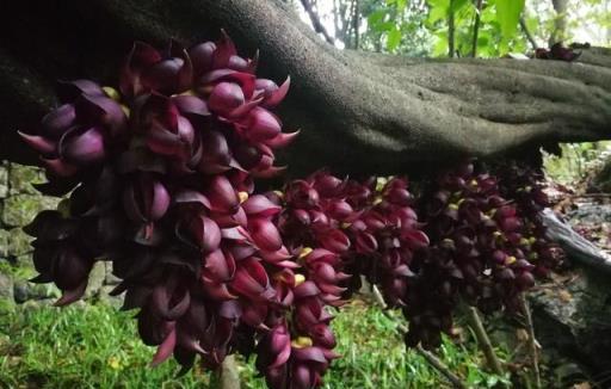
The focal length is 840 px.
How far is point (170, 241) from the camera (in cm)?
75.9
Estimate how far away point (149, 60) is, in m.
0.767
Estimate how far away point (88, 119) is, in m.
0.754
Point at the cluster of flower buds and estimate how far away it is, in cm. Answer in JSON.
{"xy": [174, 203], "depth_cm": 75.4}
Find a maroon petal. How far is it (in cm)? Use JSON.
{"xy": [84, 147], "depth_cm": 73.9}
